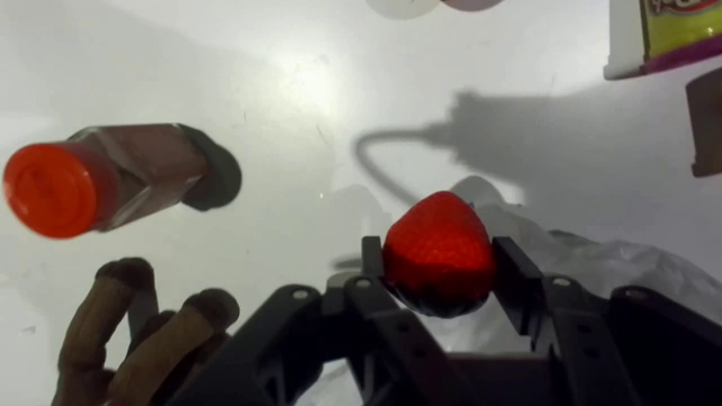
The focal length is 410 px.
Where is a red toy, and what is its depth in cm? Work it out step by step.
Pixel: (439, 247)
Endpoints: (401, 217), (482, 305)
Apparent size = √((482 − 401)² + (305 − 217)²) = 120 px
True size ≈ 4.4 cm
Distance = focal length × true size ÷ apparent size = 410 × 4.4 ÷ 120 = 15.0 cm
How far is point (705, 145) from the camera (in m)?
0.25
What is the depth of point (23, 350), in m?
0.33
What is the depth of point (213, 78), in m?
0.27
